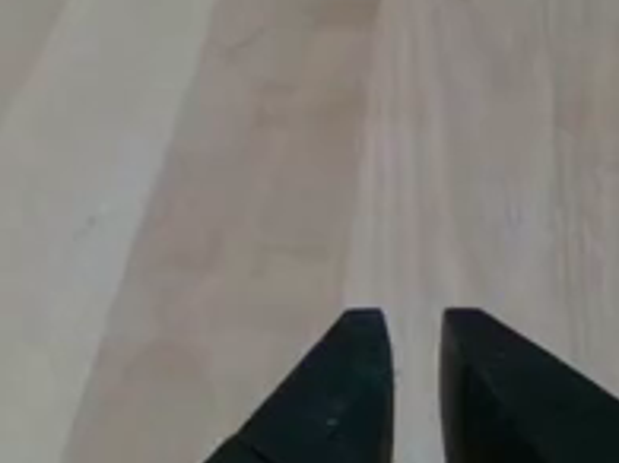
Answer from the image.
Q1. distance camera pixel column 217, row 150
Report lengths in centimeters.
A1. roughly 25.0 cm

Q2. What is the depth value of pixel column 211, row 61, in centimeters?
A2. roughly 27.7 cm

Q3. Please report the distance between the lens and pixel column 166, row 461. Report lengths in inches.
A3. roughly 7.4 in

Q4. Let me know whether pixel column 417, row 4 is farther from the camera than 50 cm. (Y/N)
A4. N

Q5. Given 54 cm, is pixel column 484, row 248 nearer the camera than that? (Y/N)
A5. Y

